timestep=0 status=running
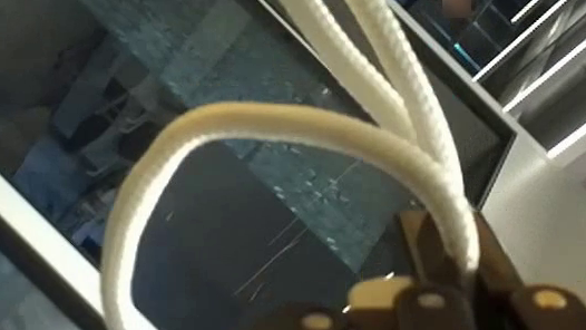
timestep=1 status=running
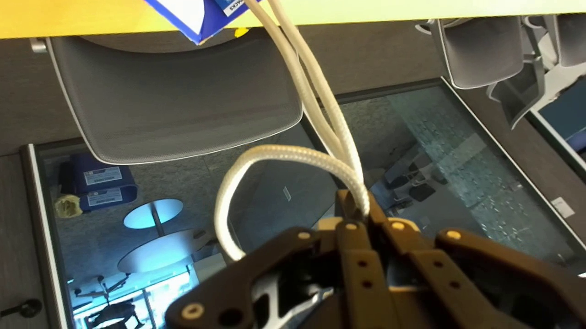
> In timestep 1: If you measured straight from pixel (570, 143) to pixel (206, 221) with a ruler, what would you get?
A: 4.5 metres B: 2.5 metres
A
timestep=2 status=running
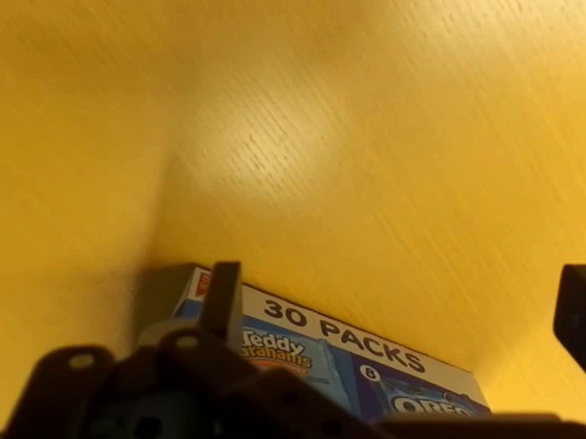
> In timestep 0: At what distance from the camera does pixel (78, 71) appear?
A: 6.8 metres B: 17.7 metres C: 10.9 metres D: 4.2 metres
D
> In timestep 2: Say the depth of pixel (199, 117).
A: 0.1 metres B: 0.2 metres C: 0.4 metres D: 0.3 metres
C
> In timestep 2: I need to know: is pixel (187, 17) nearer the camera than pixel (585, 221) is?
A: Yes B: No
A
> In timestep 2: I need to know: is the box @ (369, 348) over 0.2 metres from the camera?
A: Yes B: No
A
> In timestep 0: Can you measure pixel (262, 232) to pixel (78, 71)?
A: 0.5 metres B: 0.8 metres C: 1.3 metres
C
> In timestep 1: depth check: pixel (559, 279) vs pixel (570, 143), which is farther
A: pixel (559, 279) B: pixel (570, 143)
B
